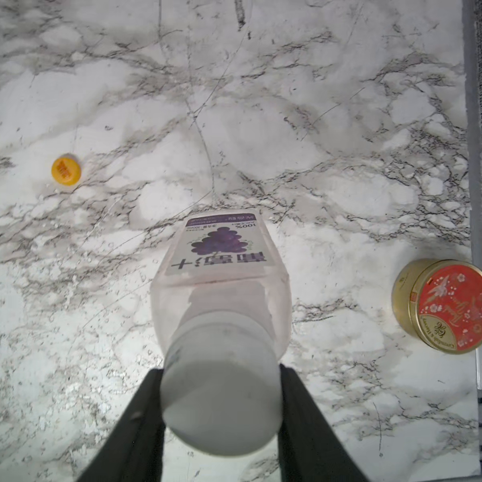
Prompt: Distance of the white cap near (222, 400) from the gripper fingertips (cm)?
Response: 2.1 cm.

